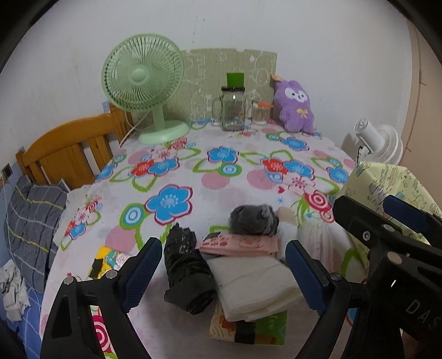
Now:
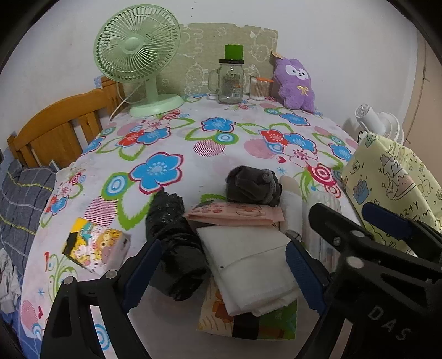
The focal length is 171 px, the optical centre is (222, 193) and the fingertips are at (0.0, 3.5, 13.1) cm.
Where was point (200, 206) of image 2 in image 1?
[209, 238]
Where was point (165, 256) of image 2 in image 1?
[184, 280]
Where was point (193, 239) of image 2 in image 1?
[204, 267]
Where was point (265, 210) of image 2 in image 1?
[263, 242]
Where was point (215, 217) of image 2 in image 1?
[221, 249]
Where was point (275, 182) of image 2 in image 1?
[272, 216]
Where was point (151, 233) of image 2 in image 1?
[170, 262]
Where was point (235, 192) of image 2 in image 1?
[238, 226]
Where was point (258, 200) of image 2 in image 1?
[258, 232]
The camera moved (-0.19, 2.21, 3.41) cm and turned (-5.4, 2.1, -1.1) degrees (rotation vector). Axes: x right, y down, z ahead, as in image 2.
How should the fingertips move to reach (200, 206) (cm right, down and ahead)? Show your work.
Match in image 1: (209, 238)
Lens distortion: too large to triangulate
Depth by eye: about 17.2 cm
Right of the camera = (x - centre x) * depth / focal length = (200 - 222) * 17.2 / 171 = -2.2 cm
Down from the camera = (y - centre y) * depth / focal length = (206 - 193) * 17.2 / 171 = 1.3 cm
From the fingertips = (right, down, depth) - fingertips = (-2.2, 1.3, 17.2) - (0.0, 3.5, 13.1) = (-2.2, -2.2, 4.1) cm
Between the fingers? no
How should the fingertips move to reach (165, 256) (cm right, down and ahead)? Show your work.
Match in image 1: (184, 280)
Lens distortion: too large to triangulate
Depth by eye: about 11.2 cm
Right of the camera: about -4.1 cm
Down from the camera: about 4.5 cm
From the fingertips = (right, down, depth) - fingertips = (-4.1, 4.5, 11.2) - (0.0, 3.5, 13.1) = (-4.1, 1.0, -1.9) cm
Between the fingers? maybe
